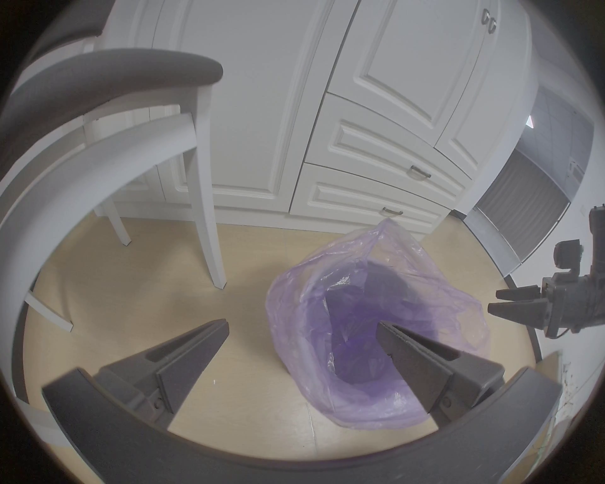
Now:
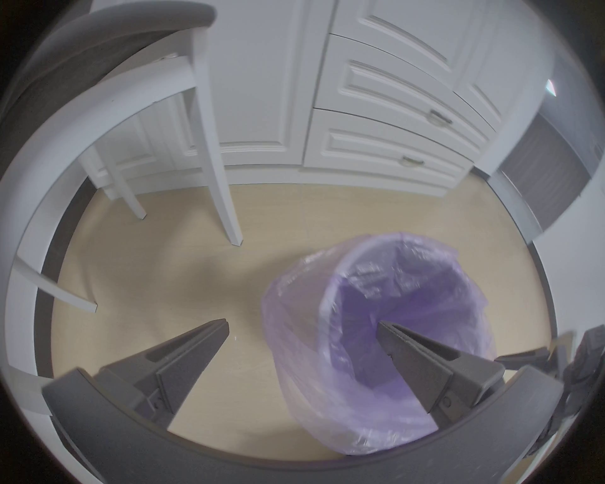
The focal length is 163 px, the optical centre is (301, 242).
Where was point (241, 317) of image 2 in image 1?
[220, 360]
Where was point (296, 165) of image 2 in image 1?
[282, 212]
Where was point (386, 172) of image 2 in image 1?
[367, 221]
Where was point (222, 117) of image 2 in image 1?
[218, 160]
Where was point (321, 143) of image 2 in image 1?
[308, 194]
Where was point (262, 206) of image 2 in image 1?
[247, 249]
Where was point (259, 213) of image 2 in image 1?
[243, 256]
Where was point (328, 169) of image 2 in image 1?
[313, 217]
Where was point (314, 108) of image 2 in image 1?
[304, 162]
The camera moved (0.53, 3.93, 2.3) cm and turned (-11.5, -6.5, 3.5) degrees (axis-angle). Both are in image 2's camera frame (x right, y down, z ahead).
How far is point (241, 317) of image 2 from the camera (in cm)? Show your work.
Same point in image 1: (220, 360)
Lens distortion: too large to triangulate
Depth ≈ 32.0 cm
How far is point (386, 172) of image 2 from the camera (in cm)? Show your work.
Same point in image 1: (367, 221)
Lens distortion: too large to triangulate
Depth ≈ 53.1 cm
